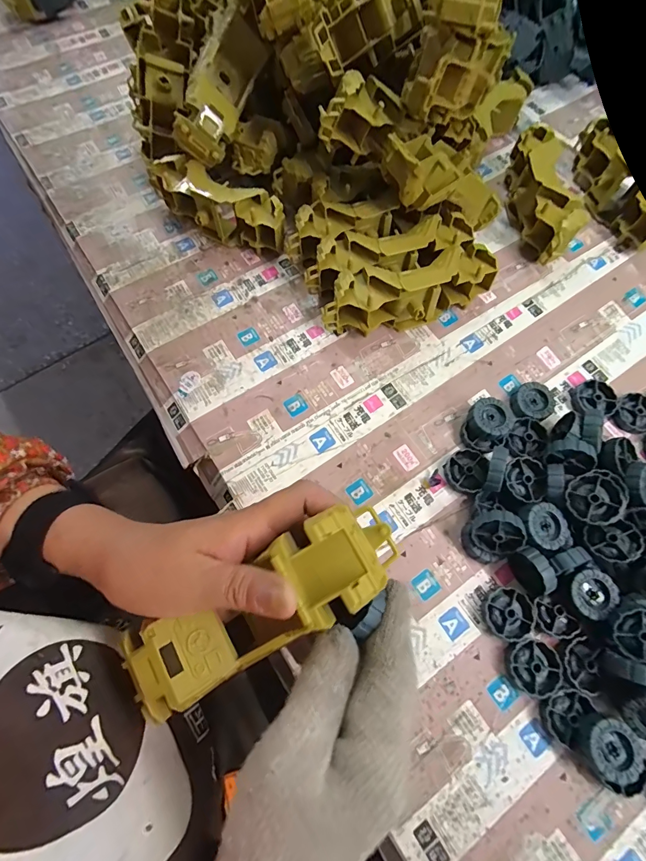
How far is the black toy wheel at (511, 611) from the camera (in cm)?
31.8
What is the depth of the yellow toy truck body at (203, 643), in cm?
21.8
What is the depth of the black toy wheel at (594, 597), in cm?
30.8
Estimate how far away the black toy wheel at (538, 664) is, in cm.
30.5
